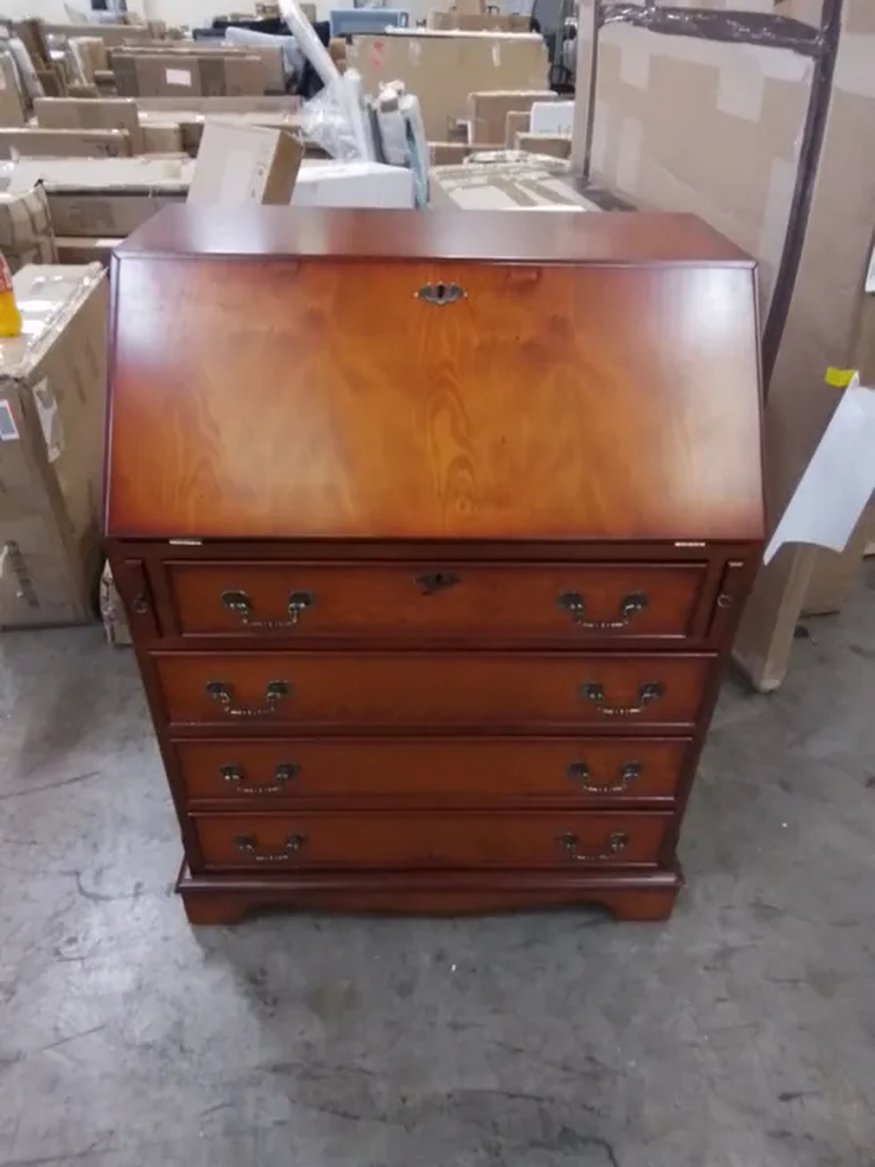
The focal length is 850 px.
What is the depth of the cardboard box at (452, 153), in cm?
357.4
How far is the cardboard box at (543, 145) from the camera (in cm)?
320.5
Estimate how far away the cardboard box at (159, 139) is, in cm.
362.7
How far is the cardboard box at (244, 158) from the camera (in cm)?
191.8
